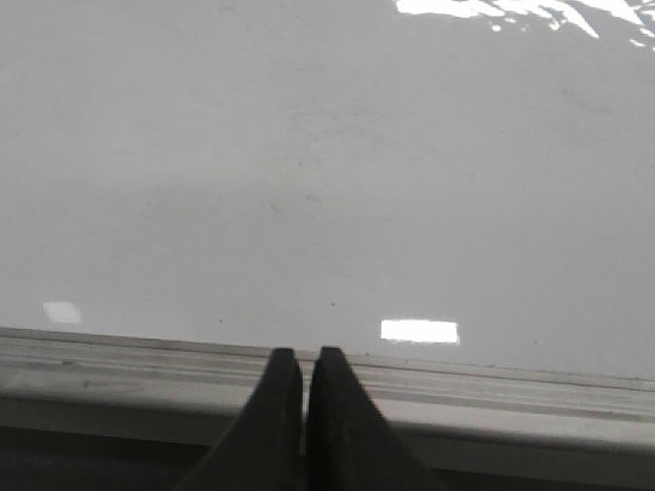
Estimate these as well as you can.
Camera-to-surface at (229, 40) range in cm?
Approx. 19.7 cm.

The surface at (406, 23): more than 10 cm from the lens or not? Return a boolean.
True

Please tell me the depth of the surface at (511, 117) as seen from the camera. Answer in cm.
Approx. 19.0 cm.

